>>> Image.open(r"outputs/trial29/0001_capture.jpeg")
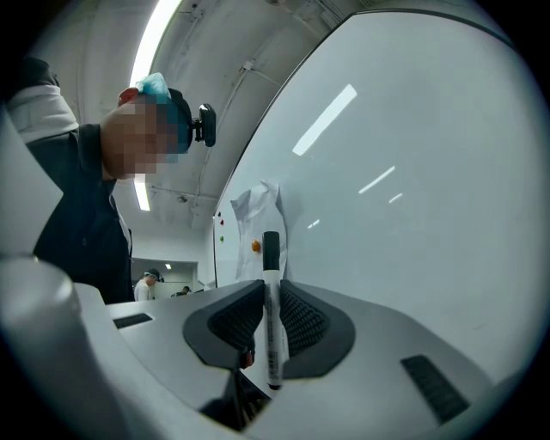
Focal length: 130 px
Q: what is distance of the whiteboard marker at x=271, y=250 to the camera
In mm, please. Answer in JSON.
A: {"value_mm": 116}
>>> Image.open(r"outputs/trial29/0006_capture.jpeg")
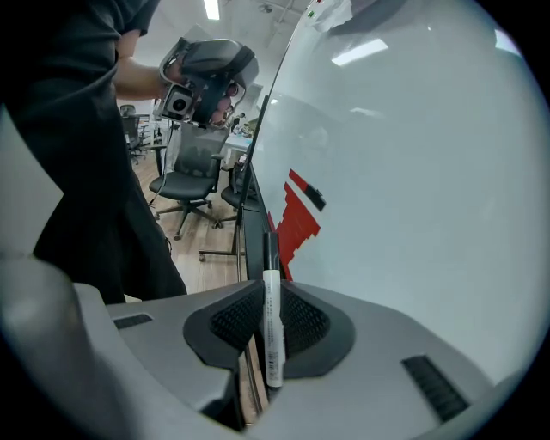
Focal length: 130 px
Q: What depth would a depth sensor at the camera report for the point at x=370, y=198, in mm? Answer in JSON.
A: {"value_mm": 72}
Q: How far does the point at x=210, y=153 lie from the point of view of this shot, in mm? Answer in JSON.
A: {"value_mm": 1179}
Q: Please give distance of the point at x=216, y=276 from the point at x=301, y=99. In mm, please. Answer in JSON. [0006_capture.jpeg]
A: {"value_mm": 1089}
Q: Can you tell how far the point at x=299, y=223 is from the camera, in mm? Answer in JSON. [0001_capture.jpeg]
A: {"value_mm": 221}
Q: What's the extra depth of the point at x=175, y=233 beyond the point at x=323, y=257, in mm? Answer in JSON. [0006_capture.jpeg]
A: {"value_mm": 959}
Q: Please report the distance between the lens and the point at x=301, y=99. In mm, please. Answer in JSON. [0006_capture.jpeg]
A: {"value_mm": 172}
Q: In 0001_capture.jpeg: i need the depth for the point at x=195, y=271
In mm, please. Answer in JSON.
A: {"value_mm": 3669}
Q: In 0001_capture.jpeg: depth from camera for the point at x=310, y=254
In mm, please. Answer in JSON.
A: {"value_mm": 194}
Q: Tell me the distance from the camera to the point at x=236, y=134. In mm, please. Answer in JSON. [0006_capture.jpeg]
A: {"value_mm": 2668}
